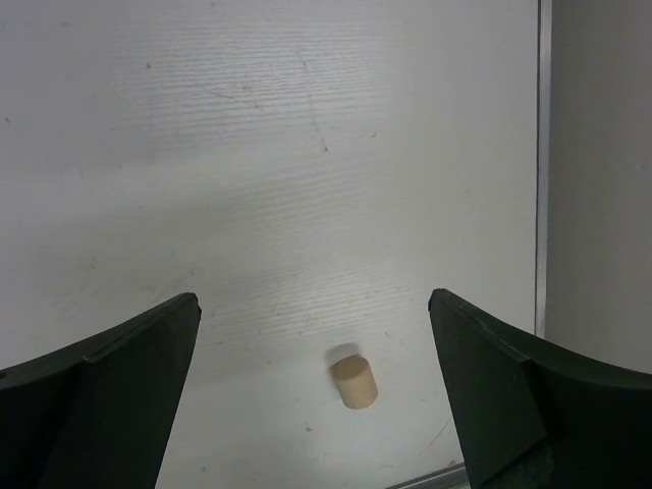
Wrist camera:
**Question:** what is distance of the spot at (223, 290) to the camera
[cm] Say it as you would aloud.
**Answer:** twenty-nine centimetres

**Question:** Checking: how far is the spot at (602, 176) from my camera right now, in cm? Say it as you would aloud.
**Answer:** thirty-three centimetres

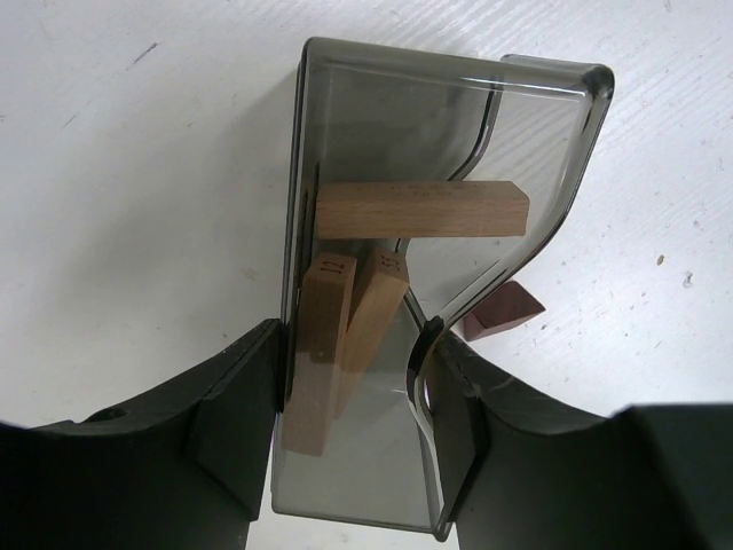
**Question:** what is distance of the spot at (206, 423) to the camera
[cm] Say it as you would aloud.
**Answer:** eight centimetres

**Question:** Checking: how far is the spot at (592, 405) from my camera right now, in cm? Say it as you would aloud.
**Answer:** twenty-eight centimetres

